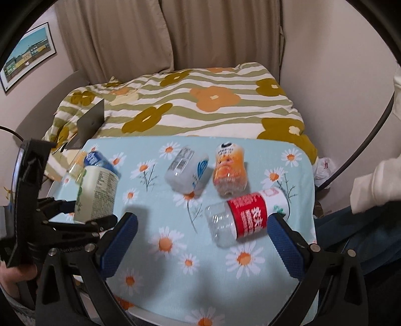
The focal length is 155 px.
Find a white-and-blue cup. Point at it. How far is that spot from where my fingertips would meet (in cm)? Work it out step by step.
Where the fingertips would meet: at (202, 213), depth ≈ 12.9 cm
White-and-blue cup: at (186, 170), depth ≈ 25.9 cm
Ahead = object depth - fingertip depth = 25.9 - 12.9 = 13.0 cm
Right of the fingertips ≈ -2.5 cm
Down from the fingertips ≈ -3.6 cm
Distance = √(ahead² + right² + down²) = √(13.0² + (-2.5)² + (-3.6)²) = 13.7 cm
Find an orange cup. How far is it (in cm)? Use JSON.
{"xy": [229, 170], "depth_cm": 24.6}
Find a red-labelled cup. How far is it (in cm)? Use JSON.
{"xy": [247, 217], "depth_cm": 19.9}
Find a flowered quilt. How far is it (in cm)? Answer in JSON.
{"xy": [200, 105], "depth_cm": 78.3}
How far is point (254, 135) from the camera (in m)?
0.50
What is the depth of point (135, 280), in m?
0.20
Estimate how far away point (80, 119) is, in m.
0.62
